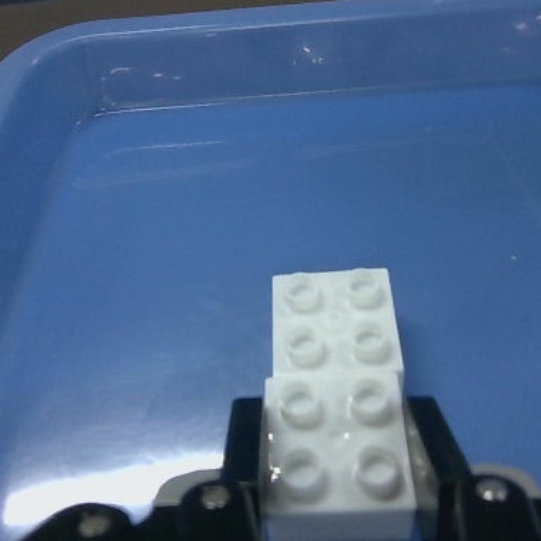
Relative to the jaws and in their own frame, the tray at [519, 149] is 0.07 m to the right, 0.07 m up and 0.09 m forward.
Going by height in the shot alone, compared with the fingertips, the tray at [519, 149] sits higher.
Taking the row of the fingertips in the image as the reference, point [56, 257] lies above it.
